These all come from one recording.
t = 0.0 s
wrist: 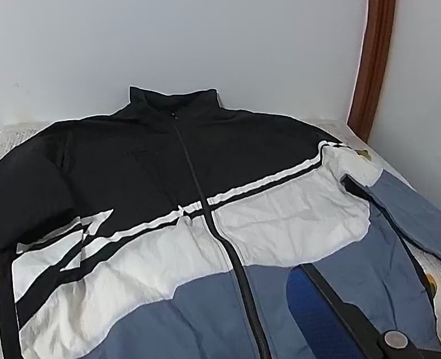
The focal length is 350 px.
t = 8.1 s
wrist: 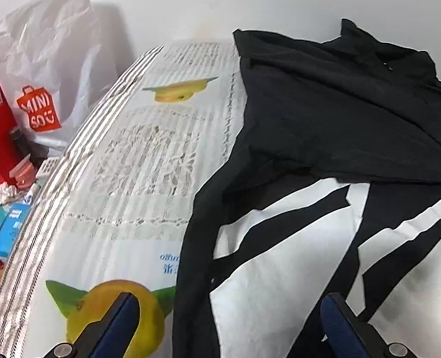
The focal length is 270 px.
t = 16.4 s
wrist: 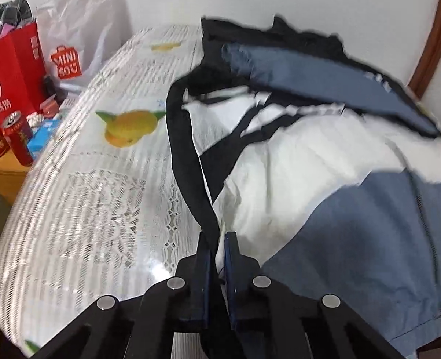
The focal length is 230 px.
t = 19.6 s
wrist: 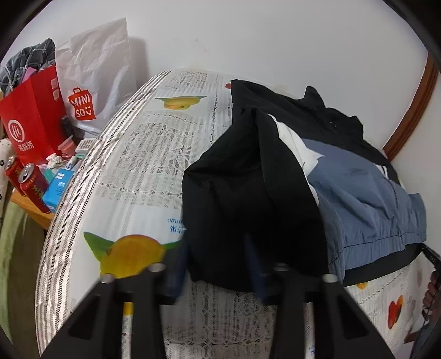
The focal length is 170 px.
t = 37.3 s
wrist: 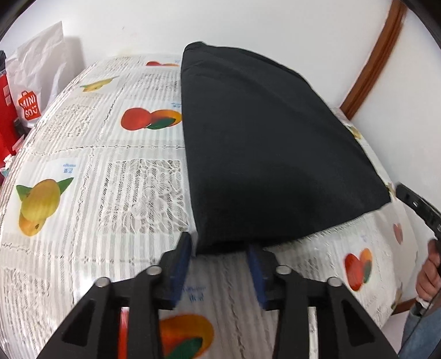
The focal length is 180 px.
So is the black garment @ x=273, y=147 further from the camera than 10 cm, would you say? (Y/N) Y
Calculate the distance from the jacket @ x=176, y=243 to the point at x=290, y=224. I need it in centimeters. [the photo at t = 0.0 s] 17.9 cm
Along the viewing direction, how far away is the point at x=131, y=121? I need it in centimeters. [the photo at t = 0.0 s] 70.9 cm
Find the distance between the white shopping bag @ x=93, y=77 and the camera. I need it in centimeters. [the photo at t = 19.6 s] 24.1 cm
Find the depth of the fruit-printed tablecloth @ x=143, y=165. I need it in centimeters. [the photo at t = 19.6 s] 15.7 cm
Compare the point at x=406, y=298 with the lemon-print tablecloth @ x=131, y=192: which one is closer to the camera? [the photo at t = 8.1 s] the point at x=406, y=298
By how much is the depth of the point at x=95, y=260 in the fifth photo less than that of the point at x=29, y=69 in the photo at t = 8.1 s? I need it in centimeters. 22.7 cm
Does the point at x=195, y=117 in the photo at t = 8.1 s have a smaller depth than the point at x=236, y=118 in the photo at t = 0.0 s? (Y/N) Y
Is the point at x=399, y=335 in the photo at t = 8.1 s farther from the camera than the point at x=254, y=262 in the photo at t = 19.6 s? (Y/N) Y
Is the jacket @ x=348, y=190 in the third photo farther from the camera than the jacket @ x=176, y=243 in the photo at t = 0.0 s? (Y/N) N
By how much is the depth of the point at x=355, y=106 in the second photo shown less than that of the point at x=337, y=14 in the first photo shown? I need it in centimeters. 50.0 cm
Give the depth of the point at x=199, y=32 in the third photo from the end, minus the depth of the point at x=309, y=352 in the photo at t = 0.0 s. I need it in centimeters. 11.3 cm
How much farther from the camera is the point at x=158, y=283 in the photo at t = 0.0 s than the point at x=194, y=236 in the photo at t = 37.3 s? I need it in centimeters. 25.8 cm
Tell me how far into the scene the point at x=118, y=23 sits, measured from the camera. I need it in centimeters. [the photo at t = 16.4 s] 46.1 cm
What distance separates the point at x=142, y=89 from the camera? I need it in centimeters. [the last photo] 25.2 cm
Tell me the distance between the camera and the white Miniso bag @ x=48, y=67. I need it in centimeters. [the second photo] 33.7 cm
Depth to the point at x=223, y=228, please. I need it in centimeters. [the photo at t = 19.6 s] 11.1 cm
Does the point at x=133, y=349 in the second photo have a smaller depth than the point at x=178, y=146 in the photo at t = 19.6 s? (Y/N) Y
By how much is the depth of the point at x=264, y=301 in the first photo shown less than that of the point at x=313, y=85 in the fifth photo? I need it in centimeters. 15.9 cm
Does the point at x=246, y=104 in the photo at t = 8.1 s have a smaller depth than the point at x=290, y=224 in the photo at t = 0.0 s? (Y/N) Y
